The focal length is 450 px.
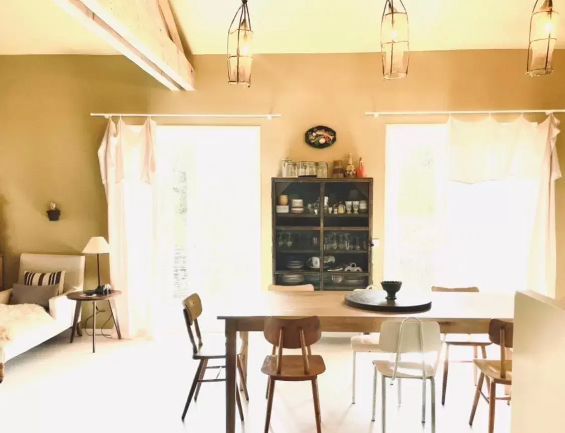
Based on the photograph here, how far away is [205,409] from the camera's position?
314cm

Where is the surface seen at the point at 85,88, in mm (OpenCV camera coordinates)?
(-2106, -1373, 4789)

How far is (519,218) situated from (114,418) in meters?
4.13

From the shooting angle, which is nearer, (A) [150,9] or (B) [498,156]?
(A) [150,9]

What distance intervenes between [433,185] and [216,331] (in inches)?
111

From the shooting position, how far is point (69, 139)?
482 centimetres

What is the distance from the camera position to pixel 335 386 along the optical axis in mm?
3520

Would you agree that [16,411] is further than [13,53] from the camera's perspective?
No

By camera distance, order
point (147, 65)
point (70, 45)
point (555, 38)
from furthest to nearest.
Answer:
point (70, 45) > point (147, 65) > point (555, 38)

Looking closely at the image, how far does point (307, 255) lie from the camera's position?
468cm

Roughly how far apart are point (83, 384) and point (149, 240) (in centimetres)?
160

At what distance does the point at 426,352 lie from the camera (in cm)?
262

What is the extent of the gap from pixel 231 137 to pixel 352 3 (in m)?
1.81

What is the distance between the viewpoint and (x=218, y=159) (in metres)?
4.95

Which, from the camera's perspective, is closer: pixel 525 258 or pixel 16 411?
pixel 16 411

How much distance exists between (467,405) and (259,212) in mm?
2656

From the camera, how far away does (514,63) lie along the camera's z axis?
459 cm

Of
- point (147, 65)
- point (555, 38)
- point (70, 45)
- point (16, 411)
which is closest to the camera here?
point (555, 38)

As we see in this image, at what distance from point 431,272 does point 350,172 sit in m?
1.40

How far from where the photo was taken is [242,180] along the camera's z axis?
4938mm

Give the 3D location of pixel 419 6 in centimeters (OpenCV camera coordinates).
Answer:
(125, -192, 411)

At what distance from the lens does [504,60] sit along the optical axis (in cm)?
459

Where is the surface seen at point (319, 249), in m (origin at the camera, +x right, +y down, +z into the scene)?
(0.37, 0.33, 4.55)
